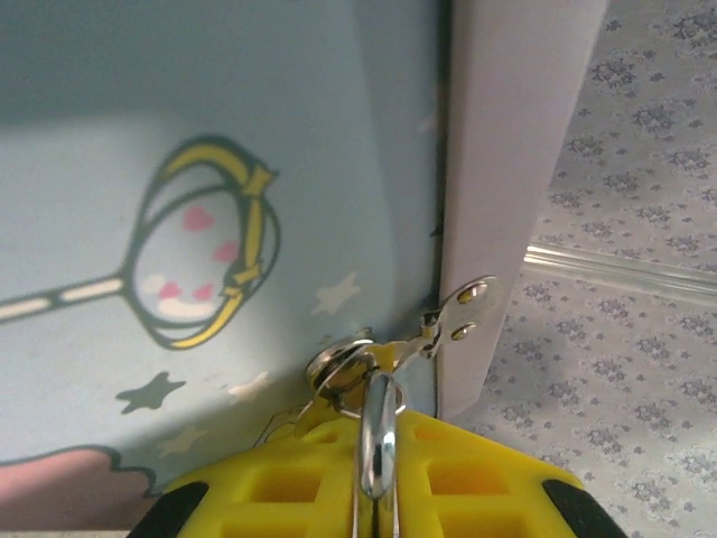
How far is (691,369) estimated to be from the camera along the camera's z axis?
2.318 ft

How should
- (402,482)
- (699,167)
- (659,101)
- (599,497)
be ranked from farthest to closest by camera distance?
(599,497) > (699,167) > (659,101) > (402,482)

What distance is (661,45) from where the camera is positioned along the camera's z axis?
19.08 inches

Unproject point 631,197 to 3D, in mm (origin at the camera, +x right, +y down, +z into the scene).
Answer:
(412, -111, 672)

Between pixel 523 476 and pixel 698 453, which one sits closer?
pixel 523 476

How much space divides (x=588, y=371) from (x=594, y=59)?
0.479m

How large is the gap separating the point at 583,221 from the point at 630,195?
89 millimetres

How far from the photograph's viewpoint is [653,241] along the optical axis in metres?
0.732

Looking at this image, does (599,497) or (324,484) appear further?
(599,497)

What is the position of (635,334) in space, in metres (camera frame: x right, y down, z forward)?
(0.467, 0.111, 0.749)

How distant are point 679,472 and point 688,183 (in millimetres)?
420

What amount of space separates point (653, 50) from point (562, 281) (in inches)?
16.72

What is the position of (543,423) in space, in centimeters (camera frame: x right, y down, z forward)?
(28.7, 24.4, 69.6)

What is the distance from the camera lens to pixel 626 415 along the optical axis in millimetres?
686

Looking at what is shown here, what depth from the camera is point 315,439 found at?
77 mm

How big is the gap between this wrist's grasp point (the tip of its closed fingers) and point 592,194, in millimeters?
717

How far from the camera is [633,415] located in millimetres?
684

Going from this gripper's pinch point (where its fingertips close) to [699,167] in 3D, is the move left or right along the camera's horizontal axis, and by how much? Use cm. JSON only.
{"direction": "right", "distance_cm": 45.7}

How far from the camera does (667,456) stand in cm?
64.9

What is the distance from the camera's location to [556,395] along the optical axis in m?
0.716

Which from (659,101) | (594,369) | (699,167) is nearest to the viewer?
(659,101)

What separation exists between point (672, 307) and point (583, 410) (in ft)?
0.841

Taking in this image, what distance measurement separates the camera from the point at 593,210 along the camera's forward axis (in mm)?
719

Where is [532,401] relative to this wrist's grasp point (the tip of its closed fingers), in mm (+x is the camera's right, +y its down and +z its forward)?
(275, 181, 623)

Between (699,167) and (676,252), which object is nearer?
(699,167)

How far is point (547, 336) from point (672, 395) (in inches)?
8.01

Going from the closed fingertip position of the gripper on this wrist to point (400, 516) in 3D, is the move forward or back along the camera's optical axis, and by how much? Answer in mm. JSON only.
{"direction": "back", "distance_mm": 38}
